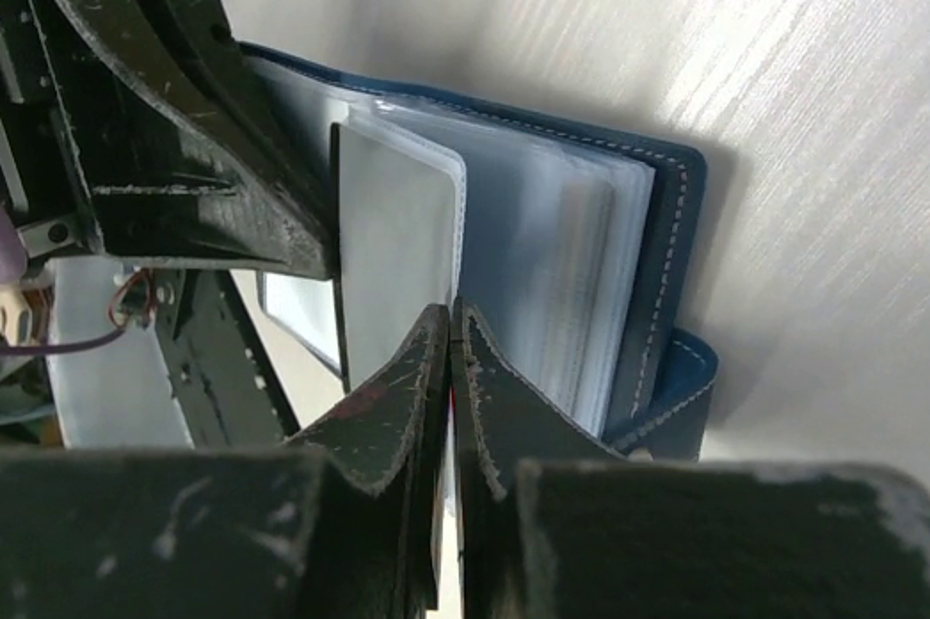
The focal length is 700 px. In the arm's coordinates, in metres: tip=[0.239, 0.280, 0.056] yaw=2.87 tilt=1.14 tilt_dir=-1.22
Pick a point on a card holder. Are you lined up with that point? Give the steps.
Card holder: pixel (653, 413)
Going straight down, the gripper lands at: (591, 300)
Error right in the image ≈ 0.026 m
Error up in the image ≈ -0.021 m
Image right, in the arm's axes = (cos(yaw), sin(yaw)) = (cos(2.87), sin(2.87)) = (-0.963, 0.268)
Image up, in the arm's axes = (-sin(yaw), cos(yaw)) = (-0.268, -0.963)
Move = error right × image right + error up × image up = 0.026 × (-0.963, 0.268) + (-0.021) × (-0.268, -0.963) = (-0.019, 0.027) m
Target = tip + move = (0.239, 0.280) + (-0.019, 0.027) = (0.220, 0.307) m
Distance to move = √((-0.019)² + 0.027²) = 0.033 m
Lined up (within 0.02 m)? 0.033 ≥ 0.02, so no
